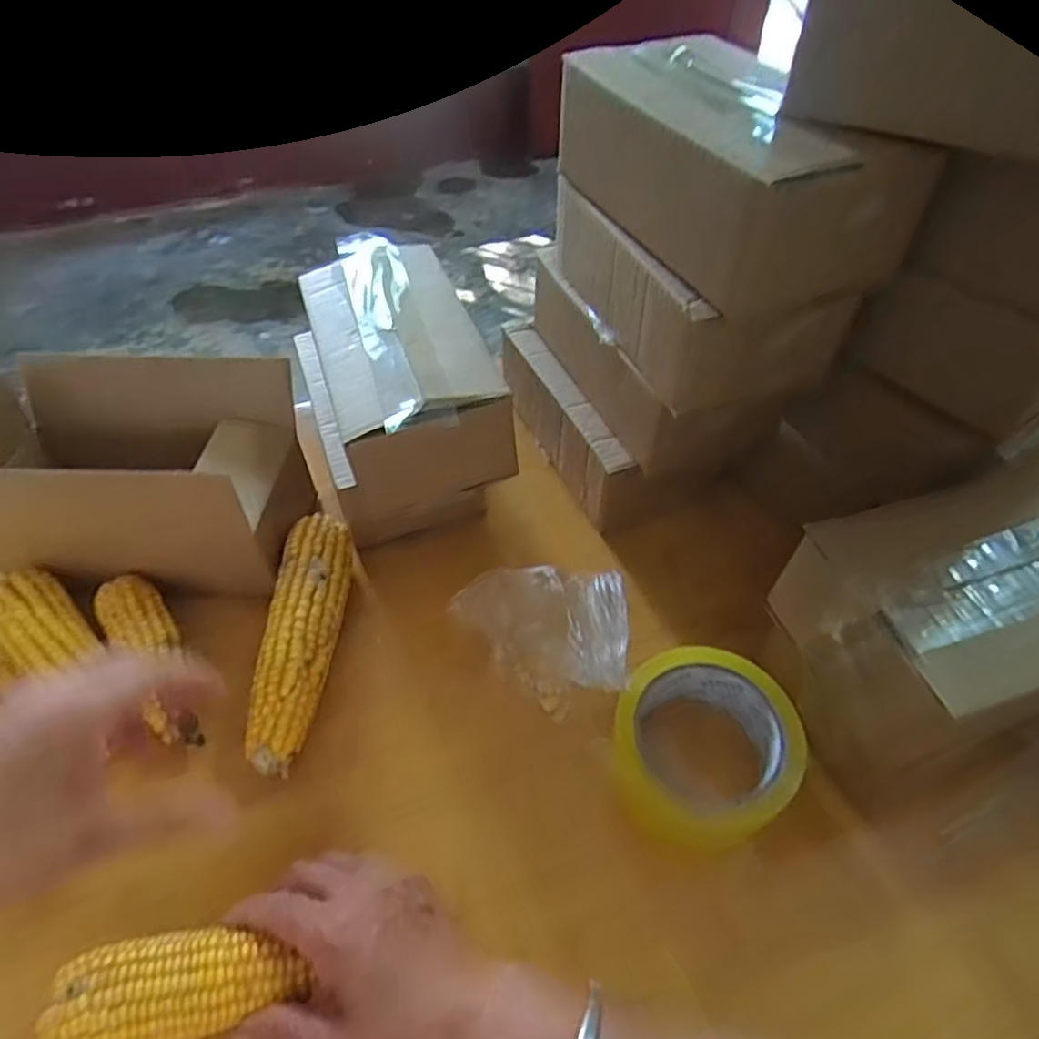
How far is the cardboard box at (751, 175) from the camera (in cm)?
39.7
